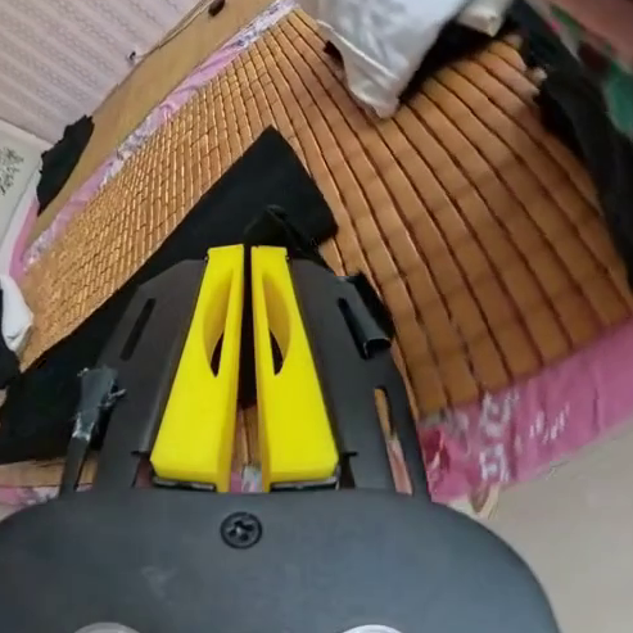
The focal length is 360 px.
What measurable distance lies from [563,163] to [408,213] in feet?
0.531

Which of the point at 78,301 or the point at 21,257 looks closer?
the point at 78,301

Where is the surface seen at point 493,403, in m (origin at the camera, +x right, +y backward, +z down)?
(0.141, -0.276, 0.072)

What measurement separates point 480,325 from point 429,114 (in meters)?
0.253

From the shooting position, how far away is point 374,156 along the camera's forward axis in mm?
406

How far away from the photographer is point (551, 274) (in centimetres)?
27.1

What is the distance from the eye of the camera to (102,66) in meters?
1.370

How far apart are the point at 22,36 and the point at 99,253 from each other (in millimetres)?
1573

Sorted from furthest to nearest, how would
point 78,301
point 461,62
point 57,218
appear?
1. point 57,218
2. point 78,301
3. point 461,62

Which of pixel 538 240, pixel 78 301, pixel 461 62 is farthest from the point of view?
pixel 78 301

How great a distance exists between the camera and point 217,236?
50.7 centimetres

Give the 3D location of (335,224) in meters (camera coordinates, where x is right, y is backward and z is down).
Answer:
(0.023, -0.401, -0.102)

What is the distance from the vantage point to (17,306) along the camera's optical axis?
0.885 meters

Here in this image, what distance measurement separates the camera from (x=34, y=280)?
3.450 feet

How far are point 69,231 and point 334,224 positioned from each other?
1021 mm

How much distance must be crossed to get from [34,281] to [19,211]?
2.398ft

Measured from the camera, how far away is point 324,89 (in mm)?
502

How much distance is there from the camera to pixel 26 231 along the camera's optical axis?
1.370 m

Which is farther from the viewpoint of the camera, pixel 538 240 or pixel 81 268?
pixel 81 268

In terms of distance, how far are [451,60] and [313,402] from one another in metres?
0.485

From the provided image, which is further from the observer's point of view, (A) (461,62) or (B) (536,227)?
(A) (461,62)

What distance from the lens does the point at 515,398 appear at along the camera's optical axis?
0.878 feet

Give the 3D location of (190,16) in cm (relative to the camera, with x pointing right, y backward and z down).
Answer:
(-52.6, -121.1, -136.1)
